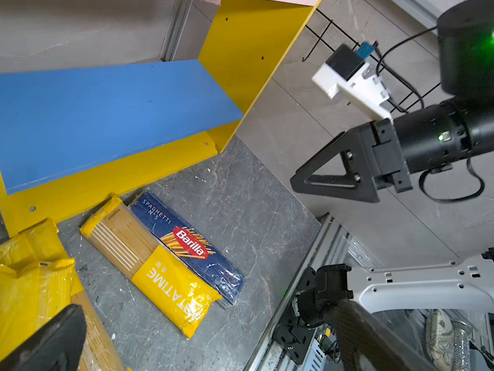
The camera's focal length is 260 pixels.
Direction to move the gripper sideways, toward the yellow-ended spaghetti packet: left.
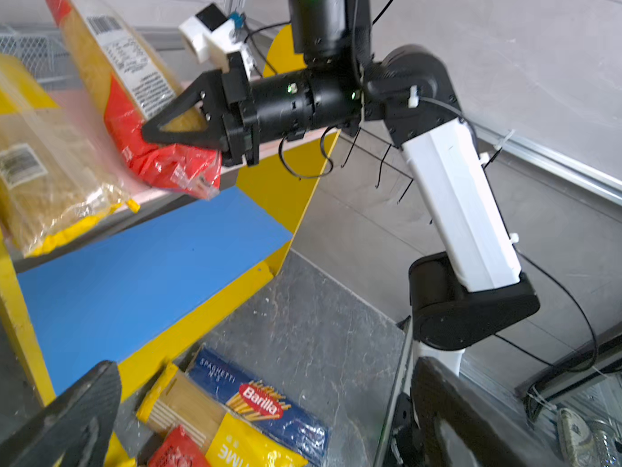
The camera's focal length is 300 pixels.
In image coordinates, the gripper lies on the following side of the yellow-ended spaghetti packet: right.
